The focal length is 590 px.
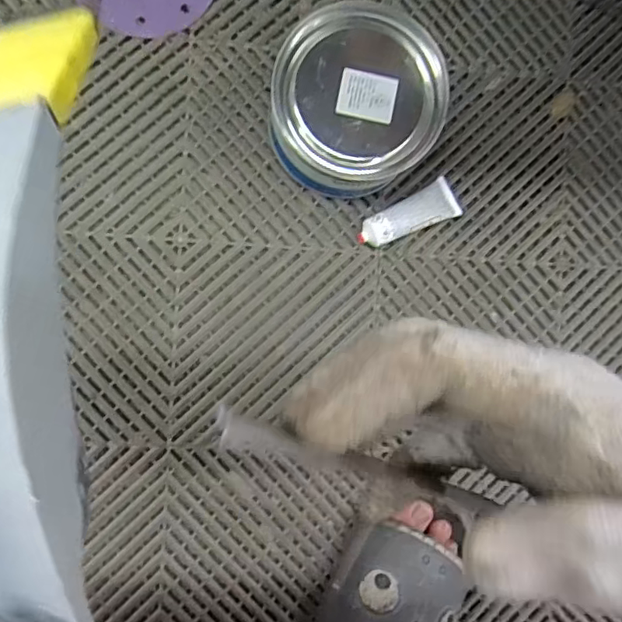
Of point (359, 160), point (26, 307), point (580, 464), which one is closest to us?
point (26, 307)

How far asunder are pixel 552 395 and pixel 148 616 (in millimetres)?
508

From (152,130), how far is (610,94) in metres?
0.466

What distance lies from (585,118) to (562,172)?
0.199 ft

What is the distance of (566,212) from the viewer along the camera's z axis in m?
0.607

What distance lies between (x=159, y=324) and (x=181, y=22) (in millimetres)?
289

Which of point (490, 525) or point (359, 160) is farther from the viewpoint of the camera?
point (359, 160)

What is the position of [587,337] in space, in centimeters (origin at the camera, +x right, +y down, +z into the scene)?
(28.8, 2.8, 61.4)

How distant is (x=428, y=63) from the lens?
494 mm

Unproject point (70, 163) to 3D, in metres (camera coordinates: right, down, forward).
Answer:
(-0.224, -0.137, 0.548)

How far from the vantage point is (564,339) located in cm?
61.2

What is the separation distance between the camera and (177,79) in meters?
0.565

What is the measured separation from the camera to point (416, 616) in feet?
1.677

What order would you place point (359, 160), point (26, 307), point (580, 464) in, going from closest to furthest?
point (26, 307), point (580, 464), point (359, 160)

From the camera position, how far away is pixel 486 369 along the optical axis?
0.593ft

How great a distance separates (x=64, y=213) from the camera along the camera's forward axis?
0.550 m

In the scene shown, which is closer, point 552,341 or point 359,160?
point 359,160

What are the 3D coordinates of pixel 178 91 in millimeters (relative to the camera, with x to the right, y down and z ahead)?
(-128, -211, 566)

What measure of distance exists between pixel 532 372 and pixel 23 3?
1.870 feet

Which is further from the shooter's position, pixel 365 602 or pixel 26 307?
pixel 365 602

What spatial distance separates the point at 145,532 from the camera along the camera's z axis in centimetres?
56.0

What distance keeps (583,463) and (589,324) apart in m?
0.486

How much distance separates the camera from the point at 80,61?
18.2cm
